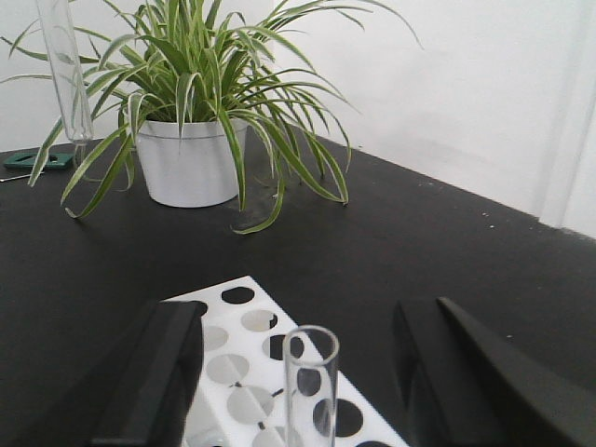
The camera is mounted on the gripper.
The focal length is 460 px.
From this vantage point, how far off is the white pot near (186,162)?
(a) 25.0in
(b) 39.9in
a

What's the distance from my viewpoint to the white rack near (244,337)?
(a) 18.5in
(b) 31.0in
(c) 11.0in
c

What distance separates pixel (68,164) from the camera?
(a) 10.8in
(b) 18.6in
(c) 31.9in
c

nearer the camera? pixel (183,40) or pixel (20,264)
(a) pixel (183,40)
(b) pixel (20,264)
b

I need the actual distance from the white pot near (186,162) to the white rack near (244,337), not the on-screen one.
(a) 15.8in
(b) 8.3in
a

